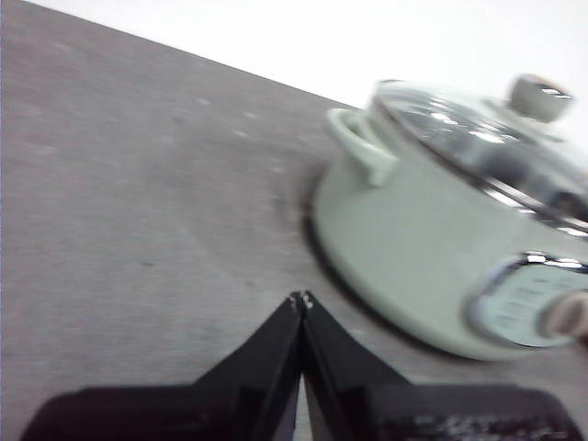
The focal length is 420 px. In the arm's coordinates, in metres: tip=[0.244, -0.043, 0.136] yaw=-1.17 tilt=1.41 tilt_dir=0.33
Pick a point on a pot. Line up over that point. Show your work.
Pot: pixel (413, 256)
Spot straight below the gripper: below the image
Gap right in the image ≈ 0.100 m
Gap up in the image ≈ 0.133 m
Image right, in the arm's axes = (cos(yaw), sin(yaw)) = (cos(-1.17), sin(-1.17)) = (0.390, -0.921)
Image up, in the arm's axes = (-sin(yaw), cos(yaw)) = (0.921, 0.390)
Move = gap right × image right + gap up × image up = 0.100 × (0.390, -0.921) + 0.133 × (0.921, 0.390) = (0.161, -0.040) m
New position = tip + move = (0.244, -0.043) + (0.161, -0.040) = (0.405, -0.083) m
Distance to move = √(0.161² + (-0.040)²) = 0.166 m
Lined up to begin with (within 0.02 m)? 0.166 ≥ 0.02, so no
